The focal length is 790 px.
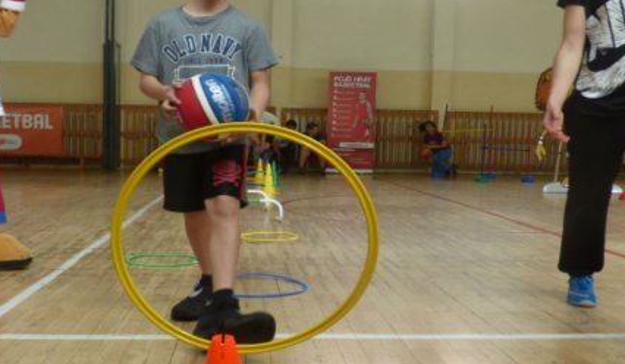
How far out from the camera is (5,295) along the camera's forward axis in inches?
150

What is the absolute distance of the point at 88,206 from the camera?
8.94m

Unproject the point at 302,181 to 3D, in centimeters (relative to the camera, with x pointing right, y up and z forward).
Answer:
(-19, 1, 1492)

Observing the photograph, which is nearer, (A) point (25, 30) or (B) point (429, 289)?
(B) point (429, 289)

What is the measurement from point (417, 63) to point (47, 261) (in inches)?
563

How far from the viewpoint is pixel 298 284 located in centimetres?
421

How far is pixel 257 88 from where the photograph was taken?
3.11 meters

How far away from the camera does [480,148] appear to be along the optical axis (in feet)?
60.7

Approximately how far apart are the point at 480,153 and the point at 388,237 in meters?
12.5

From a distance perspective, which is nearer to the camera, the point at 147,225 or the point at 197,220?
the point at 197,220

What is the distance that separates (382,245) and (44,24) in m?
13.6

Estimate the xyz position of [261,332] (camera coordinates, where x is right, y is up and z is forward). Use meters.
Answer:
(-0.17, -0.51, 2.66)

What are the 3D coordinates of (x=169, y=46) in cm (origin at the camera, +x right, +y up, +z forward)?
(-57, 54, 311)

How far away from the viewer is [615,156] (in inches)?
131

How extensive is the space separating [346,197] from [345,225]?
3.54 metres

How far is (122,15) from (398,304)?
588 inches

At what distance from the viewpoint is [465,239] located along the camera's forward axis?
255 inches

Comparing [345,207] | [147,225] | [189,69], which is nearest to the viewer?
[189,69]

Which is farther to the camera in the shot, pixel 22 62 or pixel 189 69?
pixel 22 62

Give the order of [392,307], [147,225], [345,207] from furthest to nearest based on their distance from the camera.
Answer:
[345,207] → [147,225] → [392,307]

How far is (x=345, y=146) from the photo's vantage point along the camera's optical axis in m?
17.7

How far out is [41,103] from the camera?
56.3ft

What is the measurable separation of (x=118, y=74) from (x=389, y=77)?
6145 millimetres
